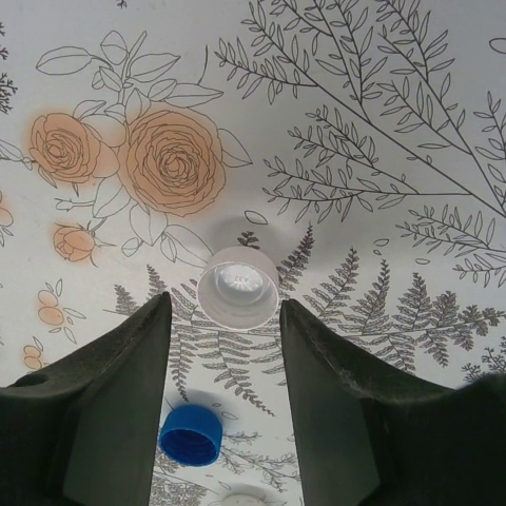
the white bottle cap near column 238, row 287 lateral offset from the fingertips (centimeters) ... 0.5 right
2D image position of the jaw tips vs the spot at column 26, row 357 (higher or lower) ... higher
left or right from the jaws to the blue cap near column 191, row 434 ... left
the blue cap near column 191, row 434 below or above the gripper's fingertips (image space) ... below
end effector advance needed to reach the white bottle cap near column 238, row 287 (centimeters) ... 1.2
